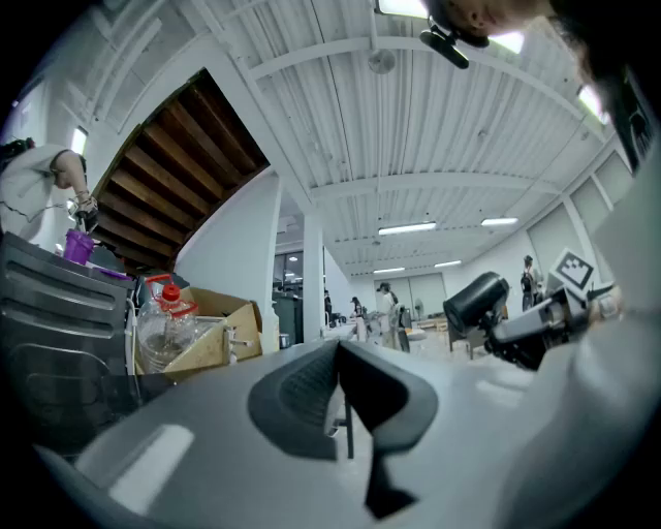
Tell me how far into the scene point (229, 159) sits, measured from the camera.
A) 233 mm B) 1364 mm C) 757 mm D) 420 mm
B)
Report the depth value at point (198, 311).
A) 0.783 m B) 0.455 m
A)
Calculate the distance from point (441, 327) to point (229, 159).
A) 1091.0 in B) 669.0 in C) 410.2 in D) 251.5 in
D)
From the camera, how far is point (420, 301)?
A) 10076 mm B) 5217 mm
B)
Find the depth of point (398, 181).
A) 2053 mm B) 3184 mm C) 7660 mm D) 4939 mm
A)
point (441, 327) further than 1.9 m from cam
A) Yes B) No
A)
